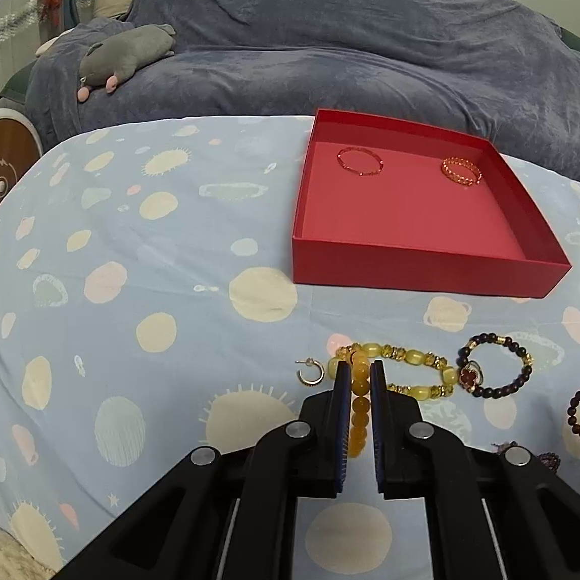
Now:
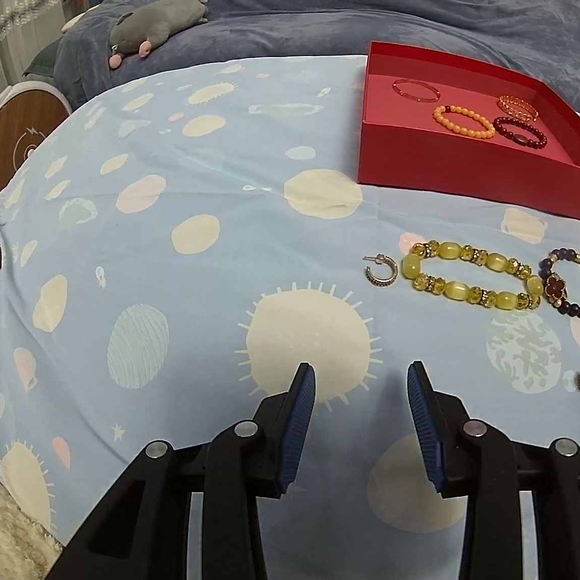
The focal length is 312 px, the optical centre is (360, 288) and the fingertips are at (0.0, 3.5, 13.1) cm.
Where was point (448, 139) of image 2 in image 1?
[374, 249]
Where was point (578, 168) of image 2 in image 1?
[505, 258]
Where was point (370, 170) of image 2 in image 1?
[303, 274]
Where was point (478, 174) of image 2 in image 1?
[403, 273]
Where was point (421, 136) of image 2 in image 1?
[348, 248]
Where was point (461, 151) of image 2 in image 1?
[388, 255]
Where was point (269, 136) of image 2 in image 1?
[217, 223]
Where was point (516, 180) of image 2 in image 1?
[440, 274]
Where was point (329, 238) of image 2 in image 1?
[267, 342]
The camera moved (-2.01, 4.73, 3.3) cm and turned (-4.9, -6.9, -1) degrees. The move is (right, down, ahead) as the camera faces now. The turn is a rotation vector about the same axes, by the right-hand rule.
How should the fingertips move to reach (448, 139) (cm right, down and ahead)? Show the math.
Match in image 1: (374, 249)
Lens distortion: too large to triangulate
Depth by eye ~ 16.9 cm
Right of the camera ~ 5.4 cm
Down from the camera ~ -9.1 cm
From the fingertips = (right, down, depth) - fingertips = (5.4, -9.1, 16.9) - (0.0, 3.5, 13.1) = (5.4, -12.6, 3.8) cm
Would closing now pinch that exact spot? no
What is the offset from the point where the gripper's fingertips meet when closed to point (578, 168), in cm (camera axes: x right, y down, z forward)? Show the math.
Match in image 1: (505, 258)
Lens distortion: too large to triangulate
Depth by eye ~ 16.9 cm
Right of the camera ~ 15.6 cm
Down from the camera ~ -8.6 cm
From the fingertips = (right, down, depth) - fingertips = (15.6, -8.6, 16.9) - (0.0, 3.5, 13.1) = (15.6, -12.1, 3.8) cm
Would closing now pinch that exact spot? no
